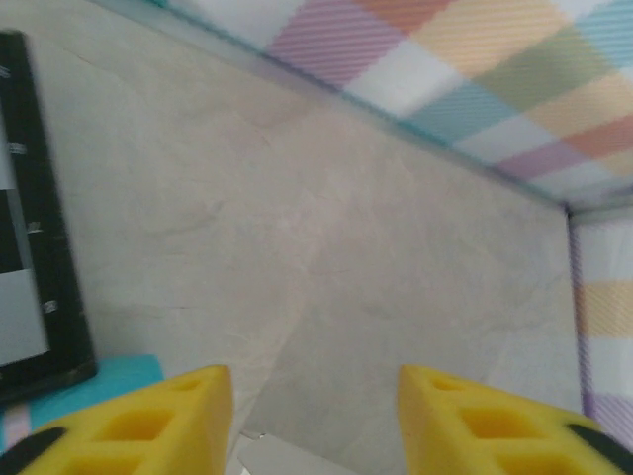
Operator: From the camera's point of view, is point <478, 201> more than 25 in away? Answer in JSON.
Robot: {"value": false}
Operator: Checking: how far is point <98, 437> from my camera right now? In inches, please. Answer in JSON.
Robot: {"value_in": 2.4}
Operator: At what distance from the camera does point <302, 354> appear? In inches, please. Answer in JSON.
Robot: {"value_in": 12.2}
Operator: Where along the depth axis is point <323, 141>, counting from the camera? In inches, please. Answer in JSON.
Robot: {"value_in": 14.0}
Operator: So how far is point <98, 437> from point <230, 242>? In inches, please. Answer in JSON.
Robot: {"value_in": 9.1}
